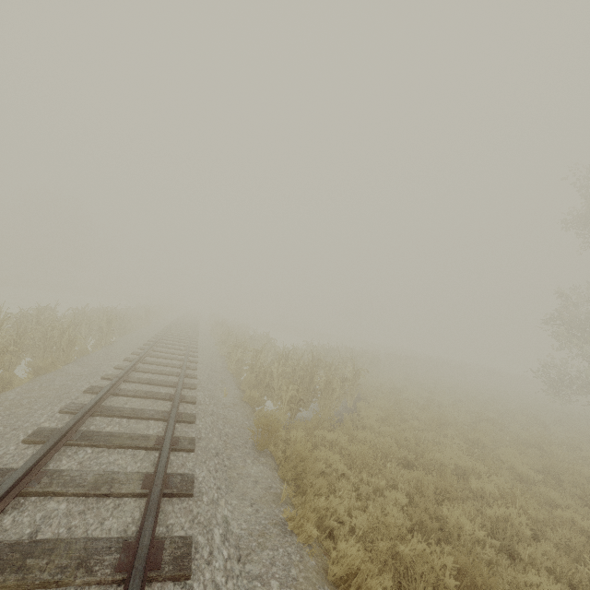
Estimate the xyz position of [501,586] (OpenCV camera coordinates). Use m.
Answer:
(2.90, 4.10, 4.14)

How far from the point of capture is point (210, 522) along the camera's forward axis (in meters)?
3.63

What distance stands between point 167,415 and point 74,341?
590cm

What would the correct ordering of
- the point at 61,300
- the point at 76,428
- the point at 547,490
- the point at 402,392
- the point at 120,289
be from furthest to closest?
the point at 120,289, the point at 61,300, the point at 402,392, the point at 547,490, the point at 76,428

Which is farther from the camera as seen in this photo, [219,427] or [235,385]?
[235,385]

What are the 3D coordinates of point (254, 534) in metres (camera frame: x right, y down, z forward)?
(-0.51, 3.05, 3.76)

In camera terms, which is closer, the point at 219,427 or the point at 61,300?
the point at 219,427

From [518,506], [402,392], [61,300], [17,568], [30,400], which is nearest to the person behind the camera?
[17,568]

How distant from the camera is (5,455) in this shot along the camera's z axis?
405 centimetres

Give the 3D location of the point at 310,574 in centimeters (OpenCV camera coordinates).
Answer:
(17, 319, 336)

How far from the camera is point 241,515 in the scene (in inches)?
159

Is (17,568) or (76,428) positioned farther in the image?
(76,428)

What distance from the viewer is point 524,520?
515 cm

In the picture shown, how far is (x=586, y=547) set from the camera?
5.07 meters

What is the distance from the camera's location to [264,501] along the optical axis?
445cm

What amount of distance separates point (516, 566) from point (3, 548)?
675cm

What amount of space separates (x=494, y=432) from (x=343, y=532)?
36.7 feet

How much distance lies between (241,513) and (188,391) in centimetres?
489

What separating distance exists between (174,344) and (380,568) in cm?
1366

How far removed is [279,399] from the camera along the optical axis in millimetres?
9680

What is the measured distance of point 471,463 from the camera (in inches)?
289
